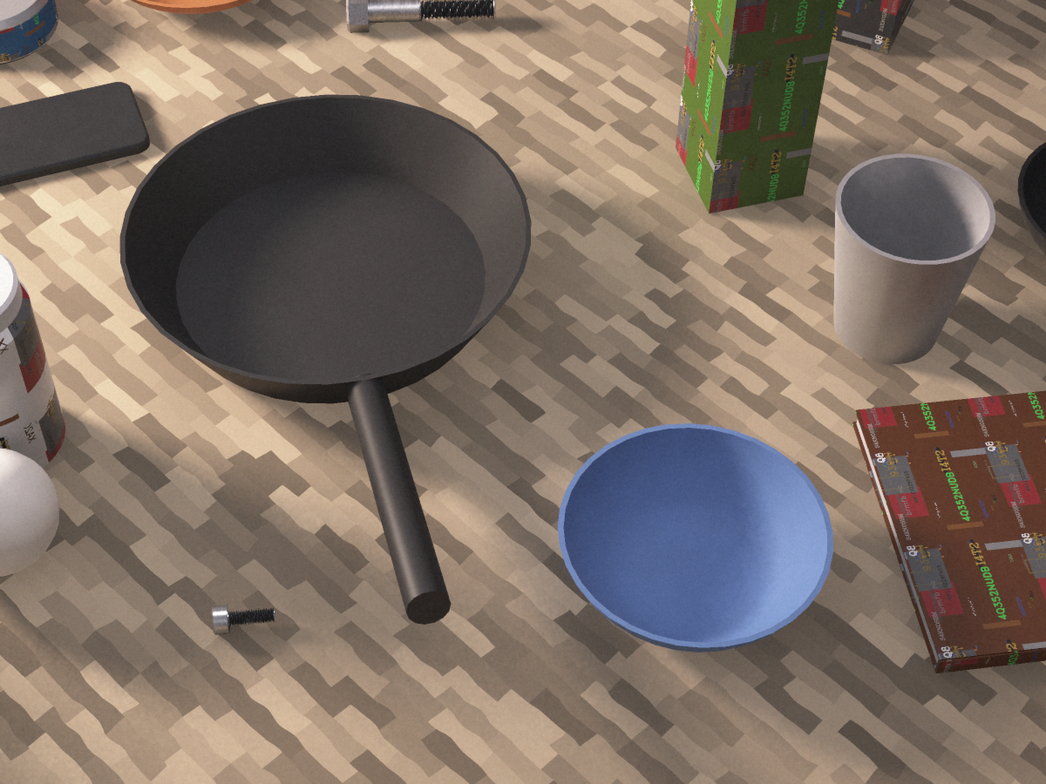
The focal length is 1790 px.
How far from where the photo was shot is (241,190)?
112.4 centimetres

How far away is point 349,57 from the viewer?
1220 mm

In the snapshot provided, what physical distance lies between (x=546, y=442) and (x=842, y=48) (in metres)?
0.406

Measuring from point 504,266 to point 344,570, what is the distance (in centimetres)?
22.0

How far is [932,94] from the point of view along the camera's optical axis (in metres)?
1.204

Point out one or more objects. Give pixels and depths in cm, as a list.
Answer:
- pan [332,270]: 108.4 cm
- bolt [411,11]: 122.7 cm

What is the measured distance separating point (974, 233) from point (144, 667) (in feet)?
1.682

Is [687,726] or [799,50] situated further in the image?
[799,50]

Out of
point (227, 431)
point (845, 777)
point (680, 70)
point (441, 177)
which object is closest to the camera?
point (845, 777)

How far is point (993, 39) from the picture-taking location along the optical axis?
124.2 cm

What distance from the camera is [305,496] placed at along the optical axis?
979 mm

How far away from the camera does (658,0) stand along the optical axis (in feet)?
4.151

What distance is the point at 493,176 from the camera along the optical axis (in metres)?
1.092

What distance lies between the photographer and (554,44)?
4.042ft

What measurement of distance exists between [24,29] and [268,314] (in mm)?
299

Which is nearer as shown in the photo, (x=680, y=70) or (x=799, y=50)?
(x=799, y=50)

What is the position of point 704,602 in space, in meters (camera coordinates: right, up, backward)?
(0.095, -0.110, -0.934)

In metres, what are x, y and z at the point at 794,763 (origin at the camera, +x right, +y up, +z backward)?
(0.133, -0.182, -0.878)
